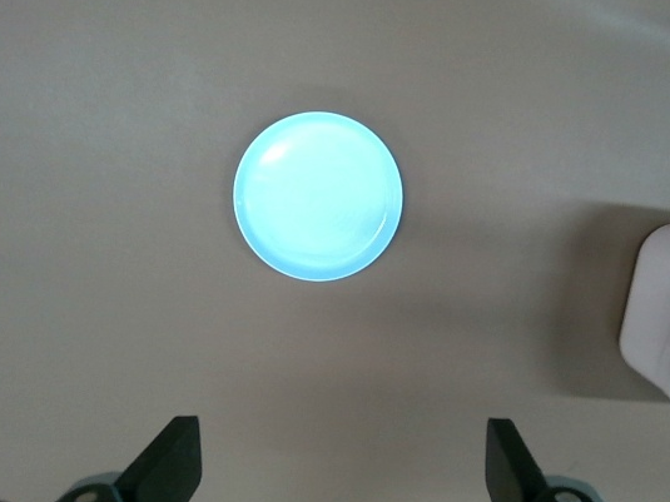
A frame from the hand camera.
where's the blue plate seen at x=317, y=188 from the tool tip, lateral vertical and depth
left by 5.3 centimetres / up by 11.1 centimetres / forward by 39.4 centimetres

